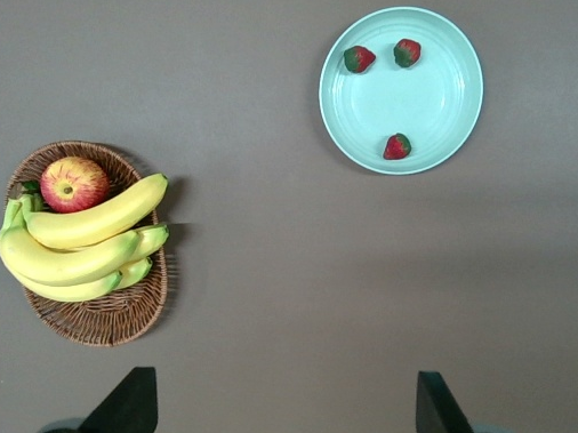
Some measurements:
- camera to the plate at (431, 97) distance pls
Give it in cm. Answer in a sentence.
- The plate at (431, 97) has a depth from the camera of 55.2 cm.
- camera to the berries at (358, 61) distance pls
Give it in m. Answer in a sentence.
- The estimated depth of the berries at (358, 61) from the camera is 0.528 m.
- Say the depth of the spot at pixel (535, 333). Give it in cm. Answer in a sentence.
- From the lens, the spot at pixel (535, 333) is about 58.2 cm away.
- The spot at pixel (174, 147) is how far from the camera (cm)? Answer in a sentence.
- The spot at pixel (174, 147) is at a depth of 59.8 cm.
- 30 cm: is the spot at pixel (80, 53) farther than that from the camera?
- yep
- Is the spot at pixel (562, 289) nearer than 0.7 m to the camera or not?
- yep
